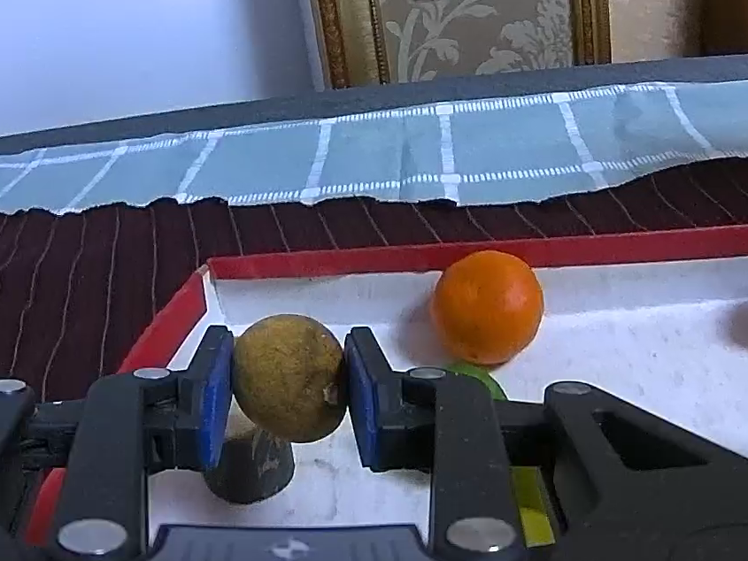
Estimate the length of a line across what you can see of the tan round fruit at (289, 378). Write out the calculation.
Actual span ≈ 2.8 cm
Edge pixels: (289, 314), (289, 441)
Span in pixels = 441 − 314 = 127 px
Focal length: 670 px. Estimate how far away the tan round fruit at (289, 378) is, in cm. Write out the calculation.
Distance from the camera = focal length × actual span / span in pixels = 670 × 2.8 / 127 = 14.8 cm
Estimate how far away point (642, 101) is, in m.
0.443
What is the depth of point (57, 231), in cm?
42.0
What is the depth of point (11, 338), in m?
0.313
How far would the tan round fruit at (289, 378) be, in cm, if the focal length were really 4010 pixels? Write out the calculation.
Distance from the camera = focal length × actual span / span in pixels = 4010 × 2.8 / 127 = 88.4 cm
